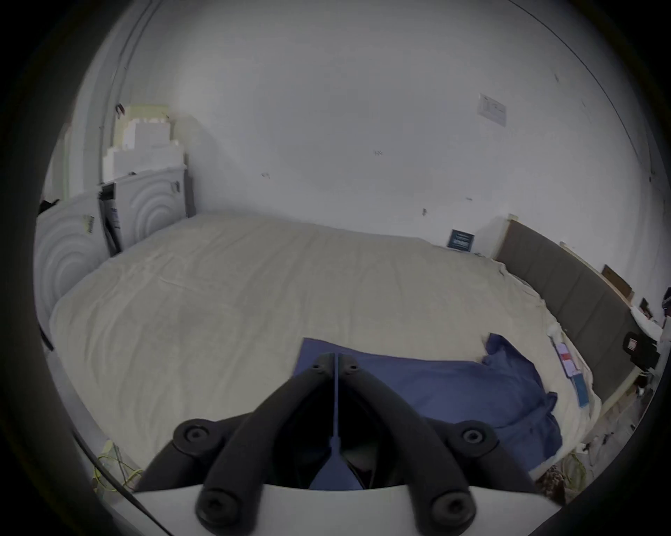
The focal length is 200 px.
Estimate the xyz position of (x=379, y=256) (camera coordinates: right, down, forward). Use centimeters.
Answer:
(18.1, -5.0, 81.7)

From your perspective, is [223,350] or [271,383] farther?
[223,350]

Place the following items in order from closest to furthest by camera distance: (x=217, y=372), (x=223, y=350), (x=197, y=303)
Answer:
1. (x=217, y=372)
2. (x=223, y=350)
3. (x=197, y=303)

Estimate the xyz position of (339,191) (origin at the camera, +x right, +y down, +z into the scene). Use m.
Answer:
(0.017, -0.441, 1.074)

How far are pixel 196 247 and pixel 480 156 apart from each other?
1.54 meters

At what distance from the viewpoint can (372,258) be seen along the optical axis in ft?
2.60

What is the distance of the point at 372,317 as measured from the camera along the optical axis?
0.49m

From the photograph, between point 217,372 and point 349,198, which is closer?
point 217,372

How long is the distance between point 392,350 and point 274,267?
1.430ft

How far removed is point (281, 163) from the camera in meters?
1.03

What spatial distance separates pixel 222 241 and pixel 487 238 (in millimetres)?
1536

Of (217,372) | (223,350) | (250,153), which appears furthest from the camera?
(250,153)

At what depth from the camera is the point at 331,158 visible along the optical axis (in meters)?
0.99

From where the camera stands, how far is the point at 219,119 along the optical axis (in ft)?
2.95

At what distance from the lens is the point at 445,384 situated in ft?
1.07

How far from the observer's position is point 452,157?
34.94 inches

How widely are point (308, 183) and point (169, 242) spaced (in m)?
0.80

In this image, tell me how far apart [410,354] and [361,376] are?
376mm

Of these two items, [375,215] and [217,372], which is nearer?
[217,372]

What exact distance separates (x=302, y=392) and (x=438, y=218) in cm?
123.8

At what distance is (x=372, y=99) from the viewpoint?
0.80 metres

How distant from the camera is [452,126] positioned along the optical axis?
2.628 feet

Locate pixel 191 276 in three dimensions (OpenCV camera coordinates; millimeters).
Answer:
(-452, 24, 512)
